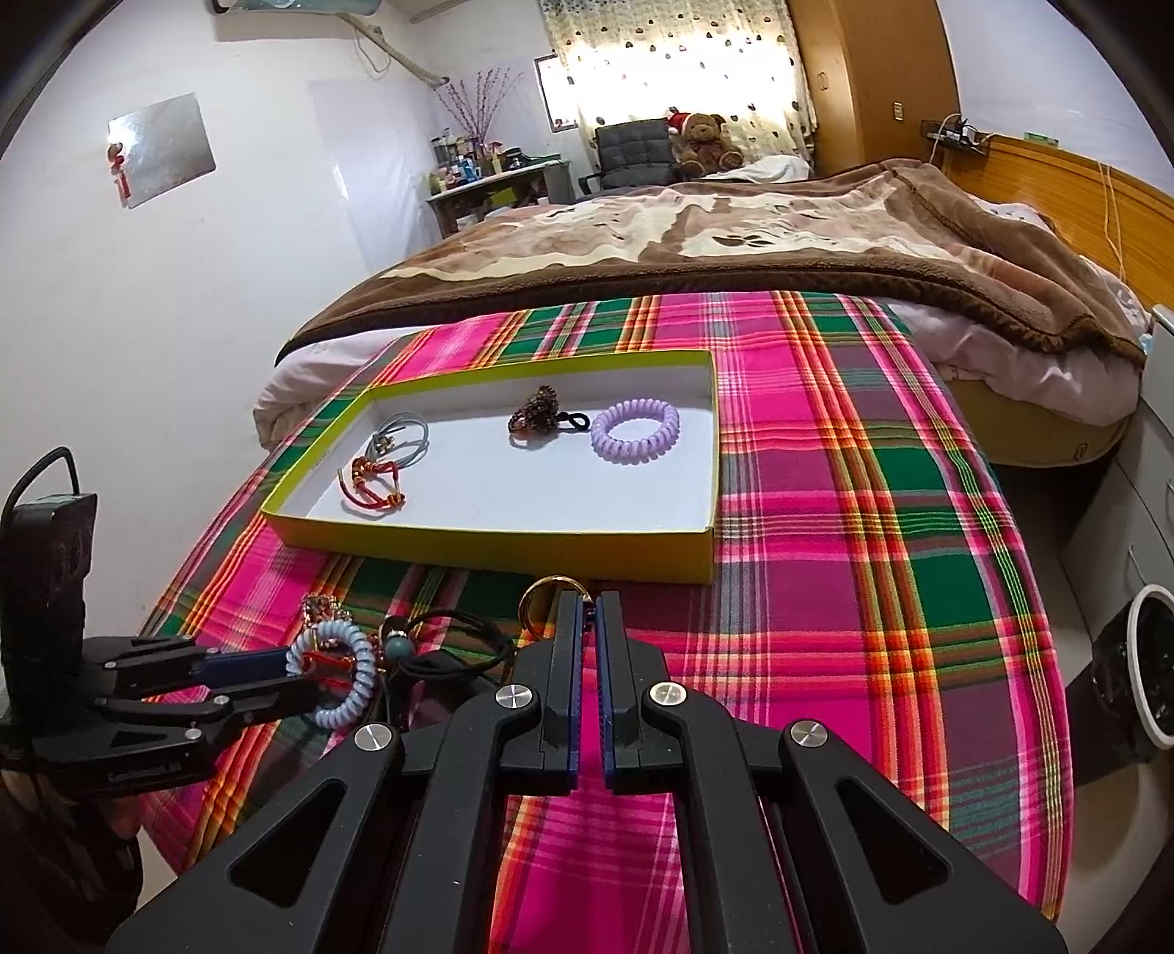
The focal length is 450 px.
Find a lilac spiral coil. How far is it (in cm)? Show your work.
Position in the image: (621, 452)
Edge pixels: (591, 431), (679, 431)
Size in the image = 679 - 591 = 88 px
Physical size ≈ 5.1 cm
Distance from the camera = focal length × physical size / size in the image = 450 × 5.1 / 88 = 26.1 cm
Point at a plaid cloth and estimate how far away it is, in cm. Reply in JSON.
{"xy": [870, 601], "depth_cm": 15.6}
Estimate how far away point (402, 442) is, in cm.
32.2
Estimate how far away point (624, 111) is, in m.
1.882
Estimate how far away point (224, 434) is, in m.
1.144
